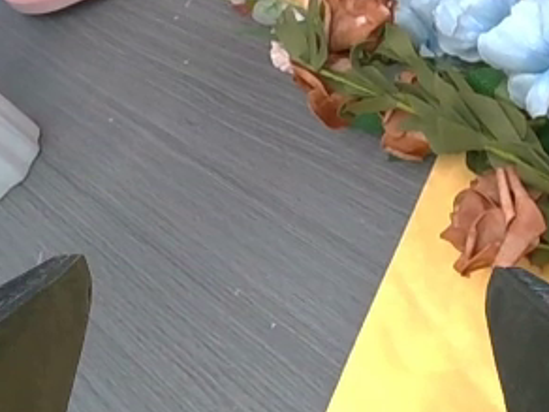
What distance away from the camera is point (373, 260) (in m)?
0.406

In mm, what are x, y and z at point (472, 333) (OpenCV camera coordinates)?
(98, 63, 361)

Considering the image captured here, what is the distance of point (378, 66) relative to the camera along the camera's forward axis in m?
0.386

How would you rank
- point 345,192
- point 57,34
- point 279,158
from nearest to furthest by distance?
point 345,192 < point 279,158 < point 57,34

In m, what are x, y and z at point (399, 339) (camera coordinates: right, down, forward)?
(0.064, 0.068, 0.376)

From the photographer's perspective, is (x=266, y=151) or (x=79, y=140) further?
(x=79, y=140)

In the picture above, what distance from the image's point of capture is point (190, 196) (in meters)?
0.492

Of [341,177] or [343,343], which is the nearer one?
[343,343]

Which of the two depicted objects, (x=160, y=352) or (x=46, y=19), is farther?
(x=46, y=19)

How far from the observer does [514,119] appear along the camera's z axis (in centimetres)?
34.0

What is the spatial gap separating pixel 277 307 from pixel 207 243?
0.072 metres

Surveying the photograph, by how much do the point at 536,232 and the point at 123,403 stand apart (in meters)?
0.258

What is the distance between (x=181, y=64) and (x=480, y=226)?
31.1cm

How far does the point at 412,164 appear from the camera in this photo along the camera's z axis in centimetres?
42.5

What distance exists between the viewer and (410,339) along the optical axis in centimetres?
37.4

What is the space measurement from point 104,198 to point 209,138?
8.9 cm

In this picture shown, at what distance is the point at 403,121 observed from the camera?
1.254 ft

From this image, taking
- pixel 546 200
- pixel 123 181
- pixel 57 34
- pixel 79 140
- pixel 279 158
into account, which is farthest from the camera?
pixel 57 34

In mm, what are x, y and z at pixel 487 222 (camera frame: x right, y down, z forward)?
(94, 7, 321)

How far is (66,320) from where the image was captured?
0.138 m

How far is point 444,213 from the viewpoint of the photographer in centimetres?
39.9

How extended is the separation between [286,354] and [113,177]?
20.6cm

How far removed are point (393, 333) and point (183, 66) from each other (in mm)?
282
